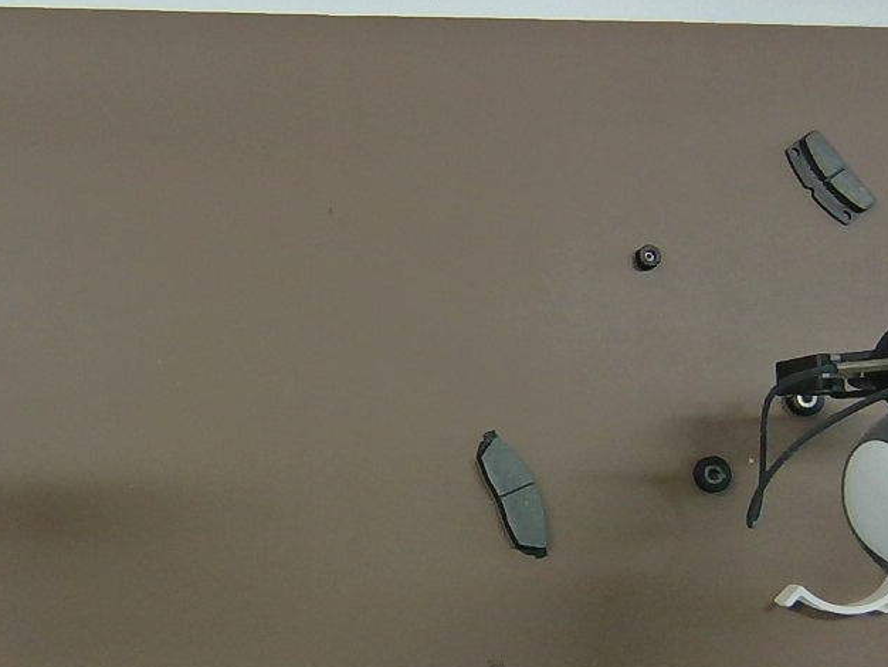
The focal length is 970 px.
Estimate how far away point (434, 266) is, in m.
0.893
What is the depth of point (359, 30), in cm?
93.0
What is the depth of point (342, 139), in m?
0.916
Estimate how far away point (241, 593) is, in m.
0.857
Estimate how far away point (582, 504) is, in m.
0.867
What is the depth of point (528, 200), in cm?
90.3
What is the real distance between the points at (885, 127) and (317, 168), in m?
0.543
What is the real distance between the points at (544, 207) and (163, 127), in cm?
36.4
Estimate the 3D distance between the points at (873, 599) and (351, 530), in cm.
46.3
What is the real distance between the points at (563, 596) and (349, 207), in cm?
40.1
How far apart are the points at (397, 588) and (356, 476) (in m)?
0.105
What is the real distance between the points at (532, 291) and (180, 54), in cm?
40.2
